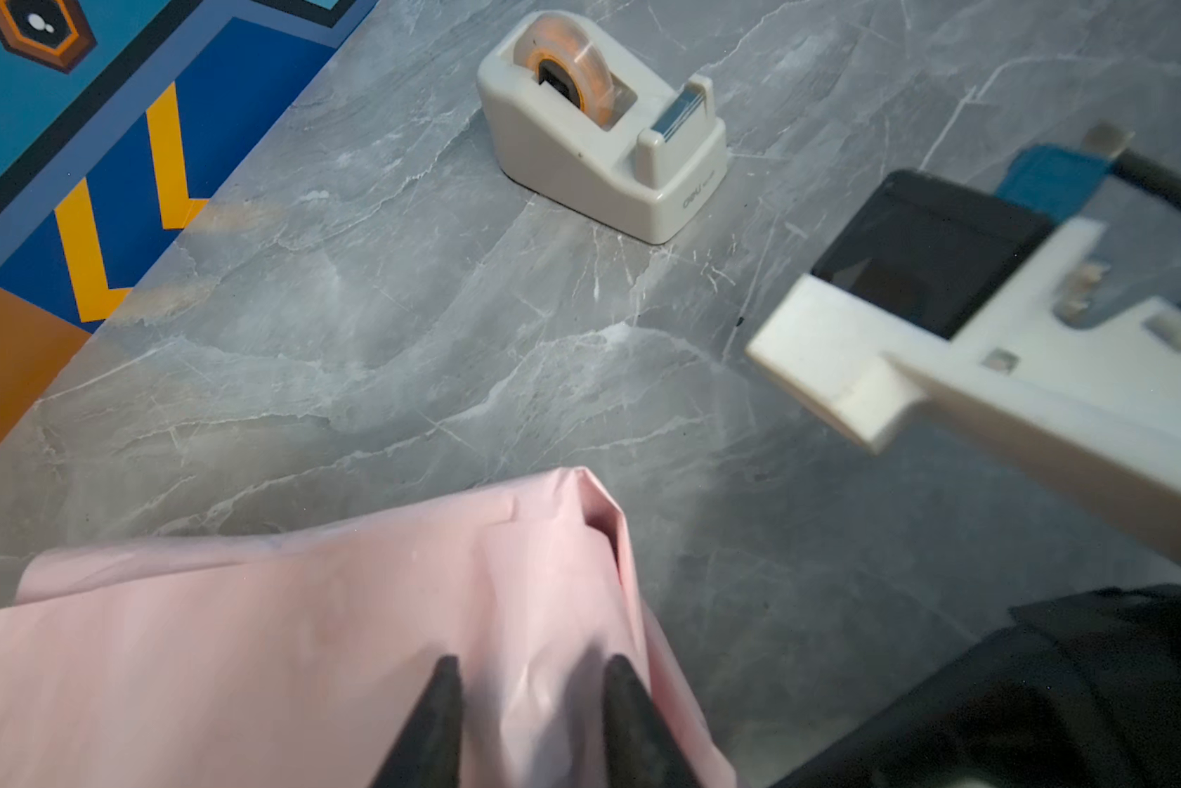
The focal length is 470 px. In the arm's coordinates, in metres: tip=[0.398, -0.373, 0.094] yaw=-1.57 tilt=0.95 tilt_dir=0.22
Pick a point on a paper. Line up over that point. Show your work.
Paper: at (242, 658)
Spot straight below the gripper: (531, 688)
Gap right in the image: about -0.074 m
Gap up in the image: about 0.006 m
Image right, in the arm's axes = (cos(yaw), sin(yaw)) = (cos(-1.57), sin(-1.57)) = (0.001, -1.000)
Image up, in the arm's axes = (-sin(yaw), cos(yaw)) = (1.000, 0.001)
Move = gap right * image right + gap up * image up = -0.074 * (0.001, -1.000) + 0.006 * (1.000, 0.001) = (0.006, 0.074) m
New position = tip + move = (0.398, -0.373) + (0.006, 0.074) = (0.404, -0.299) m
Length of the move = sqrt(0.006^2 + 0.074^2) = 0.074 m
Lined up before moving (within 0.02 m)? 0.074 >= 0.02, so no
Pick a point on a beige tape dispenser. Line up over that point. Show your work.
Beige tape dispenser: at (607, 145)
Spot straight below the gripper: (531, 688)
Gap right in the image: about 0.024 m
Gap up in the image: about 0.193 m
Image right, in the arm's axes = (cos(yaw), sin(yaw)) = (cos(-1.57), sin(-1.57)) = (0.001, -1.000)
Image up, in the arm's axes = (-sin(yaw), cos(yaw)) = (1.000, 0.001)
Move = gap right * image right + gap up * image up = 0.024 * (0.001, -1.000) + 0.193 * (1.000, 0.001) = (0.193, -0.024) m
New position = tip + move = (0.398, -0.373) + (0.193, -0.024) = (0.591, -0.397) m
Length of the move = sqrt(0.193^2 + (-0.024)^2) = 0.194 m
Lined up before moving (within 0.02 m)? 0.194 >= 0.02, so no
